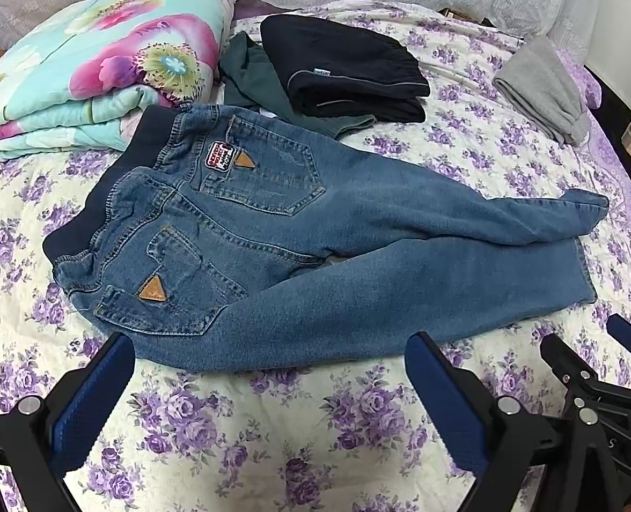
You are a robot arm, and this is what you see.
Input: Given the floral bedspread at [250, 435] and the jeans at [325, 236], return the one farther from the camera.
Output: The jeans.
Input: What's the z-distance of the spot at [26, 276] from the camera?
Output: 236mm.
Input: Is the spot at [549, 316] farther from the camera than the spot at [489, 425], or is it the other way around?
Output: The spot at [549, 316].
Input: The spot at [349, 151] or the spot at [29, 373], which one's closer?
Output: The spot at [29, 373].
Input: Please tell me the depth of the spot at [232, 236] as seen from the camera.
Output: 298mm.
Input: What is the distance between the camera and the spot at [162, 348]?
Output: 200mm.
